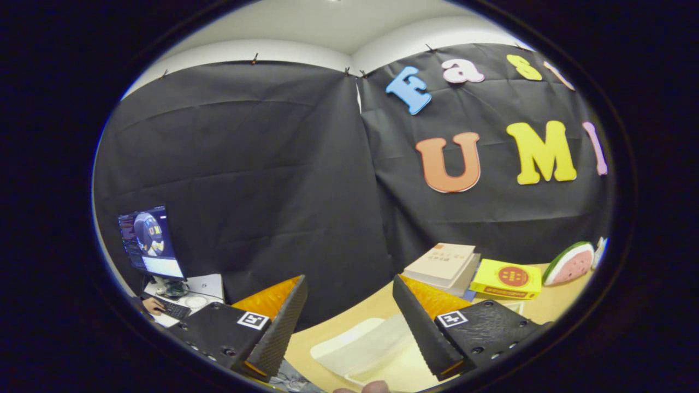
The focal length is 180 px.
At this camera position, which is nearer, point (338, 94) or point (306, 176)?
point (306, 176)

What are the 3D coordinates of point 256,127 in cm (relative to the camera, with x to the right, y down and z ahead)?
(-48.6, -40.6, 70.0)

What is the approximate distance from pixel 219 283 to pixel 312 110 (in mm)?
1198

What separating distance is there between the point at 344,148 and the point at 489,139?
2.568 feet

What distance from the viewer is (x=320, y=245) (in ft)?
2.84

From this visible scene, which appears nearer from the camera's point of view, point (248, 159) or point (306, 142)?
point (248, 159)

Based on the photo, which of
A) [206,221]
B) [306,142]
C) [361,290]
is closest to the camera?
[206,221]

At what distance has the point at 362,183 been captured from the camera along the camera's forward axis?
99.9cm

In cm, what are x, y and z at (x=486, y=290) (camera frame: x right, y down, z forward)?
(38.9, 30.9, 32.8)

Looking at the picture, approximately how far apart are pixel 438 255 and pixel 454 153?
1.837 ft

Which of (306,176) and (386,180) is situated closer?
(306,176)

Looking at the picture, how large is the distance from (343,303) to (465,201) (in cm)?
95.3

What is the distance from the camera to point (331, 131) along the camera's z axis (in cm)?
93.2

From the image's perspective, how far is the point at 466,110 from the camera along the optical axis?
0.64 meters

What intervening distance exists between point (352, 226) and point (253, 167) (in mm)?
621

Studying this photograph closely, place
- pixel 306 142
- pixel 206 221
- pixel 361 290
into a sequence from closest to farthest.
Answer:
pixel 206 221, pixel 306 142, pixel 361 290

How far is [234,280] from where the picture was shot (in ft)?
2.16

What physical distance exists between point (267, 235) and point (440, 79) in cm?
134.5

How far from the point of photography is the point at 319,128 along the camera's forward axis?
35.23 inches

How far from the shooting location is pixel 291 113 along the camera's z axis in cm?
79.3

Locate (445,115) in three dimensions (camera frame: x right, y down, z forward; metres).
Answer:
(0.479, -0.504, 0.731)

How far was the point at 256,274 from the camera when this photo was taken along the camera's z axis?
717 millimetres

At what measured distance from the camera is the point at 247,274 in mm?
697
